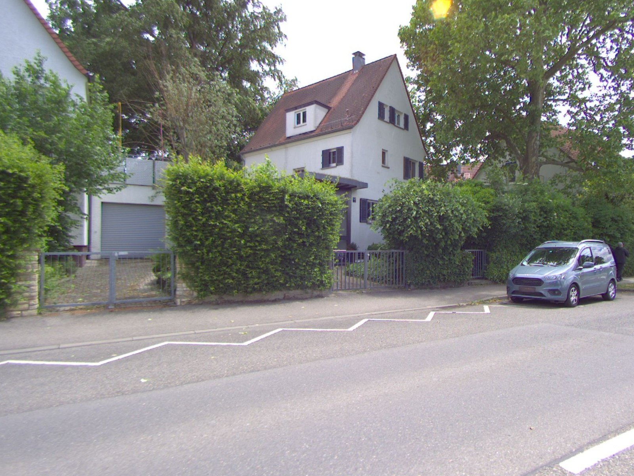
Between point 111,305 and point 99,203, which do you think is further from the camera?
point 99,203

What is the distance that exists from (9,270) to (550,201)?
1644 centimetres

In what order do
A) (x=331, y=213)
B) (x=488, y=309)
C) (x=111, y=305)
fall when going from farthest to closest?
(x=331, y=213)
(x=488, y=309)
(x=111, y=305)

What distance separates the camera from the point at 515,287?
10377mm

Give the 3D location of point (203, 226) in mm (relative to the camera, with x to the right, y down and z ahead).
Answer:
(-2576, -258, 9142)

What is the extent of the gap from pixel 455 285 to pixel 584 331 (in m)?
6.39

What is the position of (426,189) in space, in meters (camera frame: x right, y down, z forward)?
(3.49, -1.48, 12.20)

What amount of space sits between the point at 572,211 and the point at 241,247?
14448 millimetres

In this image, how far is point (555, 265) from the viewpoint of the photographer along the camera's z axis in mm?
9962

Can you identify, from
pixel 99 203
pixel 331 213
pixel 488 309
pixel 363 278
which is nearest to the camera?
pixel 488 309

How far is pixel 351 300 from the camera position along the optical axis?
10.3 meters

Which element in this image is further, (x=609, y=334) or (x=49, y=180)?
(x=49, y=180)

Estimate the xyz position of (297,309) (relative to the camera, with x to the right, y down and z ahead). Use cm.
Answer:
(-45, 161, 921)

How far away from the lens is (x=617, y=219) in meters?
17.9

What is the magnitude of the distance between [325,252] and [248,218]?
241 centimetres

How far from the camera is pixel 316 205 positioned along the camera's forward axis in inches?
406

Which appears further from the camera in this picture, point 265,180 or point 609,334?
point 265,180

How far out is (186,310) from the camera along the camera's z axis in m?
8.79

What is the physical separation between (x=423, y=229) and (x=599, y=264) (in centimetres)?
514

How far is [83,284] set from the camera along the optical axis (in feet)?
36.6

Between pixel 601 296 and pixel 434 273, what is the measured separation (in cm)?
497

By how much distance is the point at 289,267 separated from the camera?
10.2 metres

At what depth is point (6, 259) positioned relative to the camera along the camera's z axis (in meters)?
7.61
